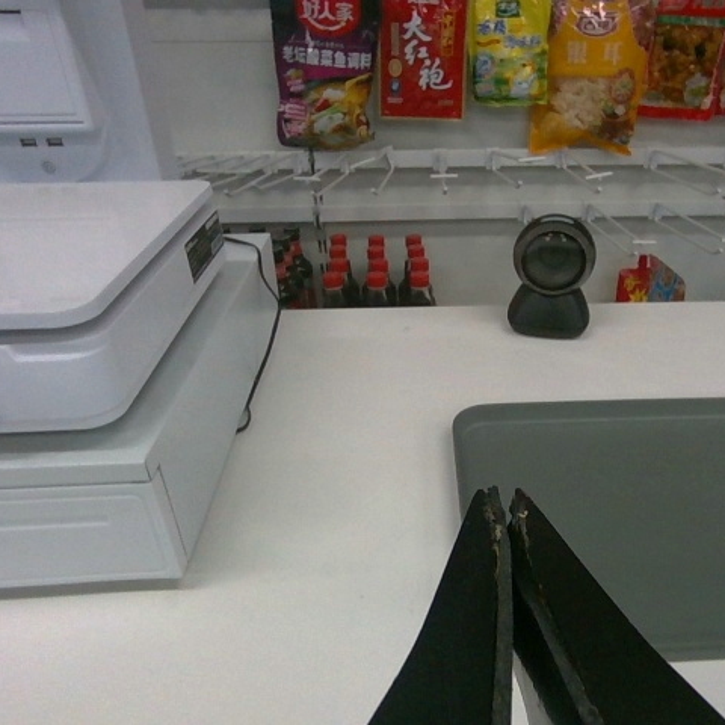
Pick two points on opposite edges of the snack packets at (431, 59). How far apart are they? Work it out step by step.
Physical size ≈ 13.9 cm
Opposite edges: (379, 58), (465, 60)
Apparent size = sqrt((465 - 379)^2 + (60 - 58)^2) = 86 px
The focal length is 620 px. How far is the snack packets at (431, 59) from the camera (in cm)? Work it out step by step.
Distance = focal length * physical size / apparent size = 620 * 13.9 / 86 = 100.2 cm
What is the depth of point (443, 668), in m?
0.065
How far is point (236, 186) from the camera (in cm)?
108.9
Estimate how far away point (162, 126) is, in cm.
62.7
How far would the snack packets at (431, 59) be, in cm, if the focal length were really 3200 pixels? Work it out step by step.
Distance = focal length * physical size / apparent size = 3200 * 13.9 / 86 = 517.2 cm
